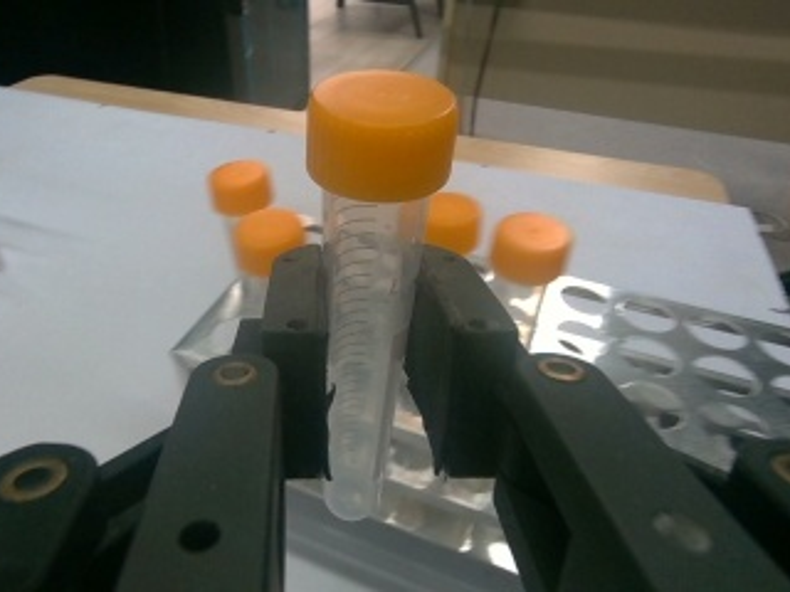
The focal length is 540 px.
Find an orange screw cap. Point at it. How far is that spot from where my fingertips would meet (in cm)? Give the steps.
Where the fingertips would meet: at (370, 327), depth ≈ 11.2 cm
Orange screw cap: at (267, 230), depth ≈ 15.2 cm
Ahead = object depth − fingertip depth = 15.2 − 11.2 = 4.0 cm
Right of the fingertips ≈ -2.6 cm
Down from the fingertips ≈ -2.5 cm
Total distance = √(ahead² + right² + down²) = √(4.0² + (-2.6)² + (-2.5)²) = 5.4 cm
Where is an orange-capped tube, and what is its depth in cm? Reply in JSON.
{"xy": [383, 154], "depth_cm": 5.9}
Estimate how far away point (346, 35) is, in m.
3.327
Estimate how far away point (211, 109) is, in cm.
60.4
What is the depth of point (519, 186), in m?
0.433
